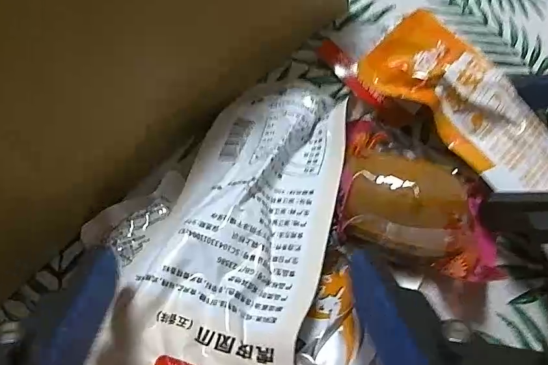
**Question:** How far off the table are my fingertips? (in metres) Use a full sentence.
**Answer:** To bring its tips level with the table, the hand must descend 0.037 meters.

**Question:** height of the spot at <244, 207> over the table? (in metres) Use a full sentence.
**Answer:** Relative to the table, the height of the spot at <244, 207> is 0.029 meters.

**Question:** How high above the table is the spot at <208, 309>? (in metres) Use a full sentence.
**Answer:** Relative to the table, the height of the spot at <208, 309> is 0.032 meters.

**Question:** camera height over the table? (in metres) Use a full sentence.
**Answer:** The camera is 0.162 meters above the table.

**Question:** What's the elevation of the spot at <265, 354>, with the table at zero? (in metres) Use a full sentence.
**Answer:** Relative to the table, the height of the spot at <265, 354> is 0.029 meters.

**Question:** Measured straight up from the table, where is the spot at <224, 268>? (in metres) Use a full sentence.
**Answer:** Measured up from the table, the spot at <224, 268> is at 0.031 meters.

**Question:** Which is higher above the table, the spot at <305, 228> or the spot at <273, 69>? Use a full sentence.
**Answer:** The one that's higher is the spot at <305, 228>.

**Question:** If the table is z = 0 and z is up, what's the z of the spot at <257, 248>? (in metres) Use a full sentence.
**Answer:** Relative to the table, the height of the spot at <257, 248> is 0.028 meters.

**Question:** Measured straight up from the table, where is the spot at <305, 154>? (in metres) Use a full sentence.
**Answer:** The spot at <305, 154> is 0.025 meters above the table.

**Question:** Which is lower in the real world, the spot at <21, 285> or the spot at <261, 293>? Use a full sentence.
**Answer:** Of the spot at <21, 285> and the spot at <261, 293>, the spot at <21, 285> is lower.

